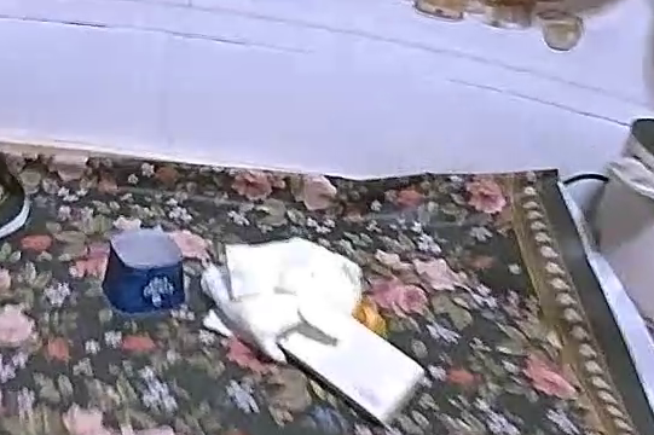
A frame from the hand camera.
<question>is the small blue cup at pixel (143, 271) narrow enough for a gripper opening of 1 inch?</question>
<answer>No.</answer>
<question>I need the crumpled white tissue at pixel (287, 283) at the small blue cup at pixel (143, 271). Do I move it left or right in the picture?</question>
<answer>left</answer>
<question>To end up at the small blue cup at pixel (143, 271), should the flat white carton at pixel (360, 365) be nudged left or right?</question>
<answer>left</answer>
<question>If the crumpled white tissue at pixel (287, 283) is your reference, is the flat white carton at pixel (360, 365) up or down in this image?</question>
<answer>down</answer>
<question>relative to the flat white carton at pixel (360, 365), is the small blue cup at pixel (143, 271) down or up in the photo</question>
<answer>up</answer>
